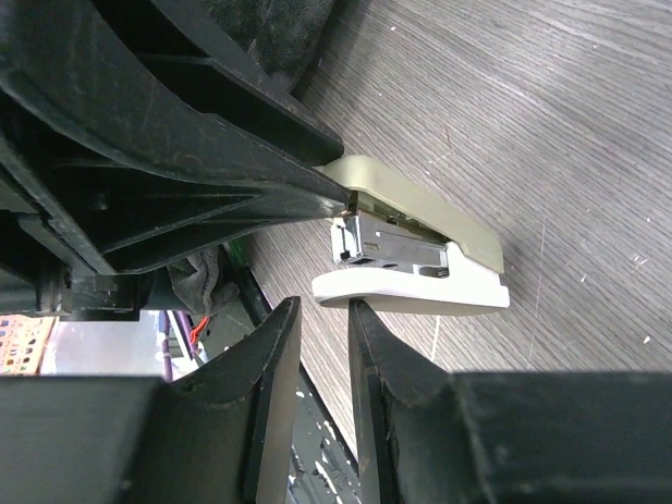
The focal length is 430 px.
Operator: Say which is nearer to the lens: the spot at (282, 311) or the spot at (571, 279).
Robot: The spot at (282, 311).
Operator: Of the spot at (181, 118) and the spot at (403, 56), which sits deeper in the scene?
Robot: The spot at (403, 56).
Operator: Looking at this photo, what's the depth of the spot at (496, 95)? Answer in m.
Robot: Approx. 0.237 meters.
